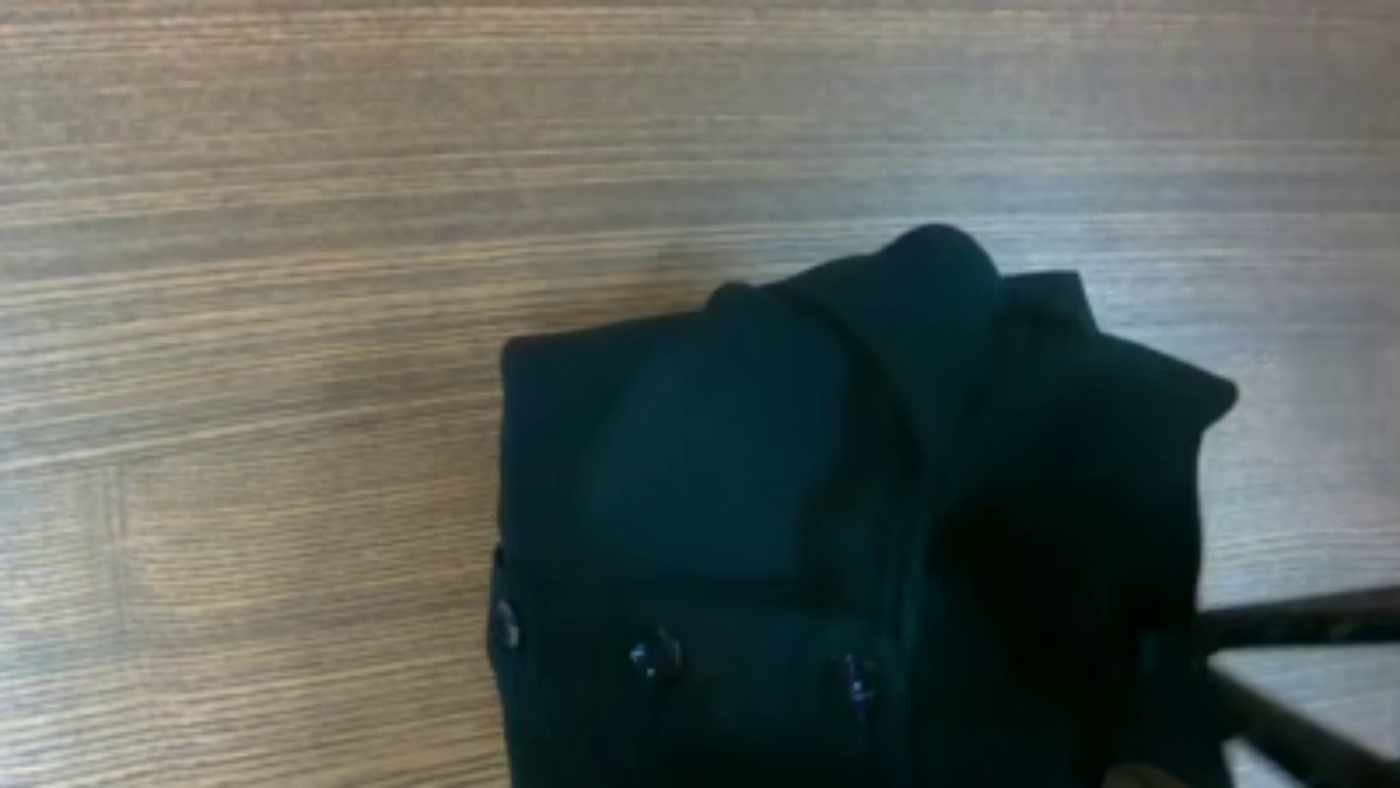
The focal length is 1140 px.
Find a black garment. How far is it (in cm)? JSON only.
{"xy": [845, 572], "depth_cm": 25.8}
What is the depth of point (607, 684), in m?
0.255
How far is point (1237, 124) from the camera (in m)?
0.390
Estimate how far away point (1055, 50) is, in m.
0.371
